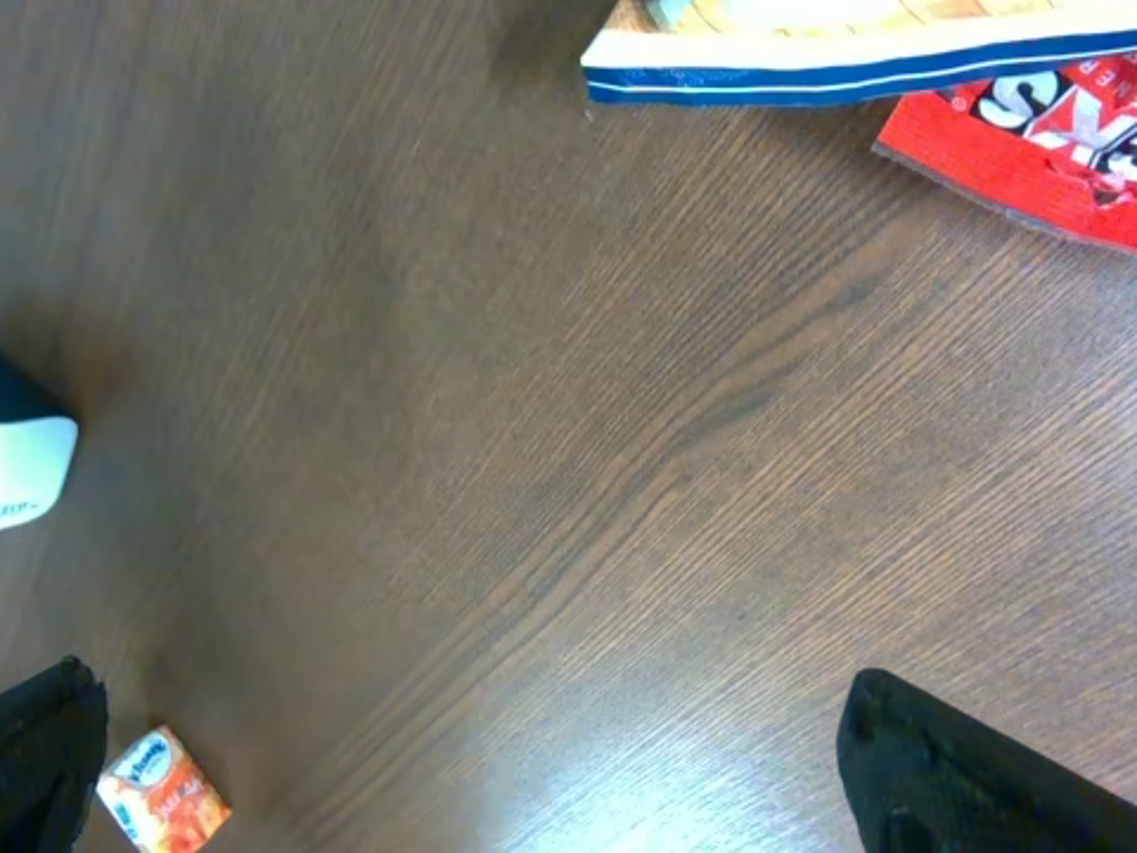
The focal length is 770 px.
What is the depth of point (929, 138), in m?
0.206
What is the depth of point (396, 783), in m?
0.432
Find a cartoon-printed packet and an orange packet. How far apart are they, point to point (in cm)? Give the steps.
Cartoon-printed packet: at (683, 50), depth ≈ 19.5 cm
Orange packet: at (162, 802), depth ≈ 48.7 cm
Gap in the image plane ≈ 41.9 cm
Depth gap = 48.7 − 19.5 = 29.2 cm
Total distance = √(gap in the image plane² + depth gap²) = √(41.9² + 29.2²) = 51.1 cm
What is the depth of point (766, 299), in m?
0.273
